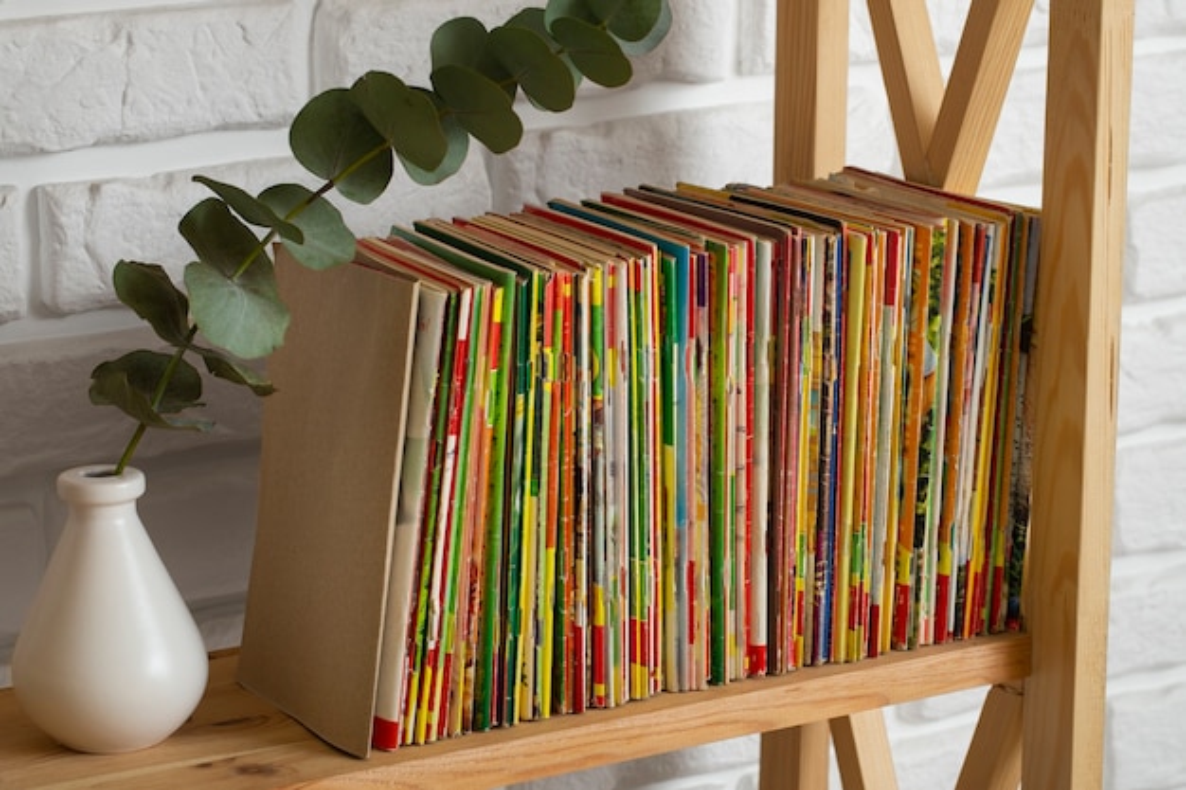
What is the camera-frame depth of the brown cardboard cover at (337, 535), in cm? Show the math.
Edges: (356, 262), (312, 733)
Physical size parallel to the image plane ≈ 23.0 cm
Size in the image = sqrt((356 - 312)^2 + (733 - 262)^2) = 473 px
Focal length ≈ 3570 px
Distance from the camera = focal length * physical size / size in the image = 3570 * 23.0 / 473 = 173.6 cm
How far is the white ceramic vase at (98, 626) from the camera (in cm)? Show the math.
Edges: (108, 465), (108, 753)
Physical size parallel to the image plane ≈ 13.7 cm
Size in the image = 753 - 465 = 288 px
Distance from the camera = focal length * physical size / size in the image = 3570 * 13.7 / 288 = 169.8 cm
